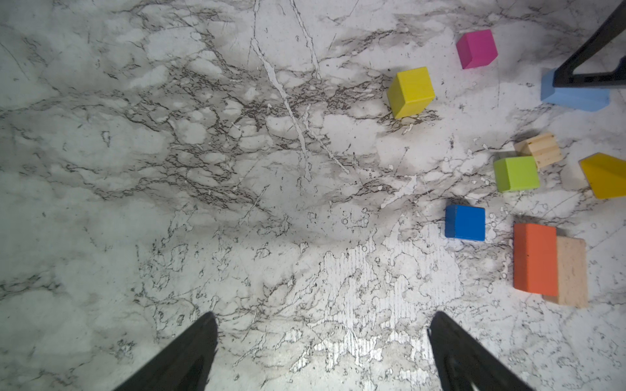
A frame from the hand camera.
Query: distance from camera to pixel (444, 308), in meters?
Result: 0.210
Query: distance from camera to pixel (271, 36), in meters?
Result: 0.237
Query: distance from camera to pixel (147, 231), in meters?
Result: 0.206
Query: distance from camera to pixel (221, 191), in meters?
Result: 0.214
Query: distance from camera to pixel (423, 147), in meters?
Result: 0.229
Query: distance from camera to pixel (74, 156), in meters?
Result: 0.212
